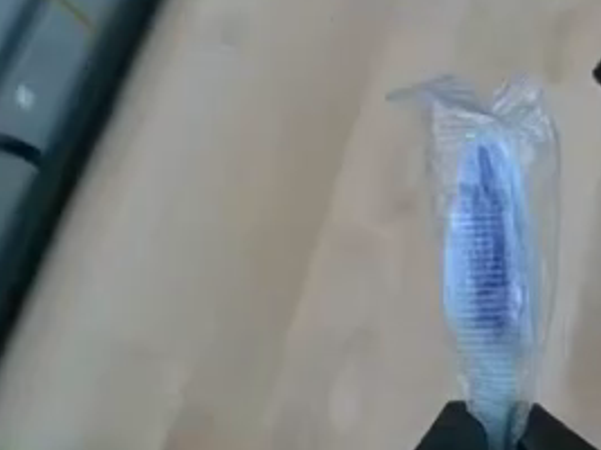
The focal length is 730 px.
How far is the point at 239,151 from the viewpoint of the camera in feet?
1.442

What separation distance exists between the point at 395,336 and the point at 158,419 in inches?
5.01

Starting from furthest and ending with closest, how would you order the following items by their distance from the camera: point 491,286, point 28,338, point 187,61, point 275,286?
1. point 187,61
2. point 28,338
3. point 275,286
4. point 491,286

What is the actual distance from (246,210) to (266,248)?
0.029m

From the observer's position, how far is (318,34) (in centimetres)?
46.1

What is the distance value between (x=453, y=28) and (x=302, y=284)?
0.176 meters

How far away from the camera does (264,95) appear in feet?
1.483

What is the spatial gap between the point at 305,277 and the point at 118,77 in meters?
0.193

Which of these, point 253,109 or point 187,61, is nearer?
point 253,109

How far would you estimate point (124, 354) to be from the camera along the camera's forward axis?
40.2 cm

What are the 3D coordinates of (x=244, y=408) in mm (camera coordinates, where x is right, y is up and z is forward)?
(-27, -91, 365)

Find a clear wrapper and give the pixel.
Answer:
(485, 228)

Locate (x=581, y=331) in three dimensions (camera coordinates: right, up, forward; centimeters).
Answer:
(13.1, -4.9, 32.4)

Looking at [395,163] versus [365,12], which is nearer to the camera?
[395,163]

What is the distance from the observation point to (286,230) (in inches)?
15.92

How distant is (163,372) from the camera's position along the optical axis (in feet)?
1.279

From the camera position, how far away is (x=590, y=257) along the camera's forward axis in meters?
0.338

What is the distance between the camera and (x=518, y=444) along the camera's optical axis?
0.086 m
